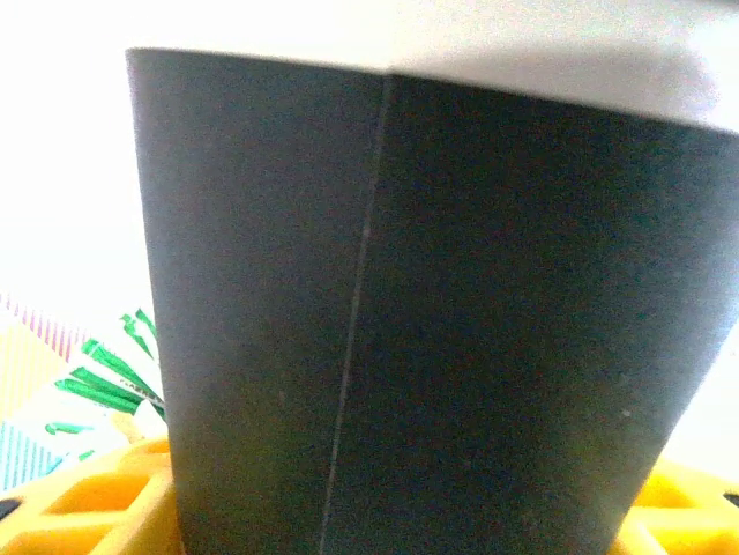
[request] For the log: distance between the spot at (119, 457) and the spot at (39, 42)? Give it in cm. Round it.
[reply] 62 cm
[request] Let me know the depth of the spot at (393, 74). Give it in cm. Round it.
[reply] 3 cm
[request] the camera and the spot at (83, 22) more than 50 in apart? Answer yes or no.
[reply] no
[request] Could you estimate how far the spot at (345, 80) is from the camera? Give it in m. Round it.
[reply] 0.04 m
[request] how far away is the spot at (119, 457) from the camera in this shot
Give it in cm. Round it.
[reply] 8 cm
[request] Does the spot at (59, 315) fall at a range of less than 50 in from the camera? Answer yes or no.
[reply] yes
